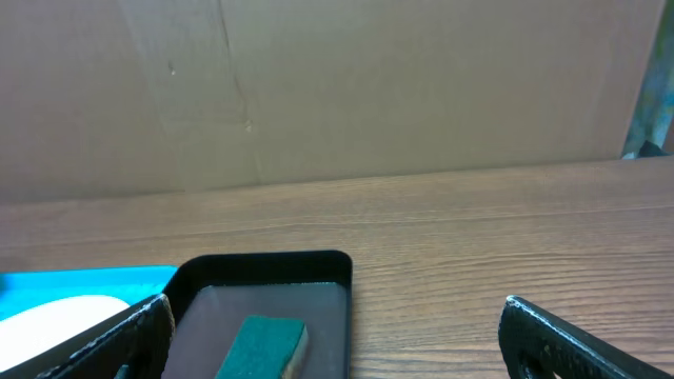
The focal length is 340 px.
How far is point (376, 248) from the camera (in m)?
0.428
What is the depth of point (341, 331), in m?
0.314
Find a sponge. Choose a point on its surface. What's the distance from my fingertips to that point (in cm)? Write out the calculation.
Where the fingertips would meet: at (333, 313), depth ≈ 9.5 cm
Sponge: at (268, 351), depth ≈ 27.0 cm
Forward = object depth - fingertip depth = 27.0 - 9.5 = 17.5 cm
Right of the fingertips ≈ -5.2 cm
Down from the fingertips ≈ 9.5 cm
Straight-line distance = √(forward² + right² + down²) = √(17.5² + (-5.2)² + 9.5²) = 20.6 cm
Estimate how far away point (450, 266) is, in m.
0.382
